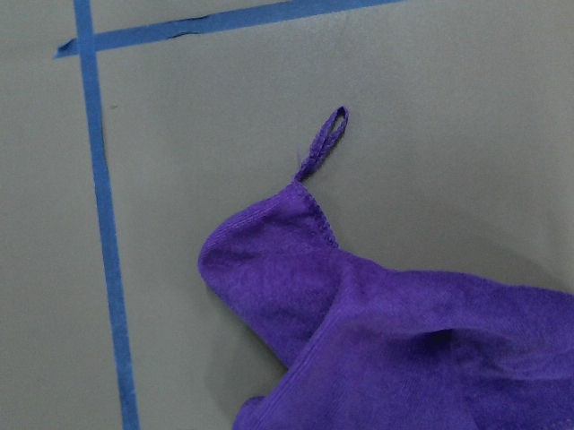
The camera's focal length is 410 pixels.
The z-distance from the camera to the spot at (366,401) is 18.2 centimetres.
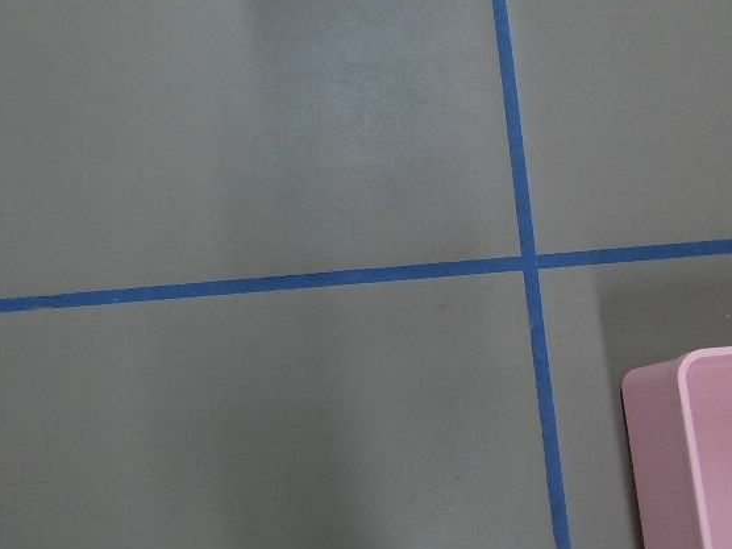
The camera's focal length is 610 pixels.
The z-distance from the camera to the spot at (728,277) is 41.7 centimetres.
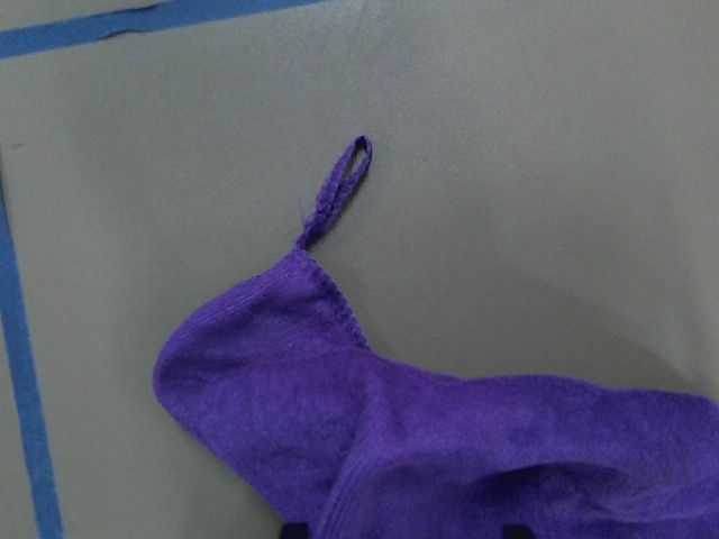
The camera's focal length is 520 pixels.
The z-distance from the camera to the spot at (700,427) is 15.5 centimetres.
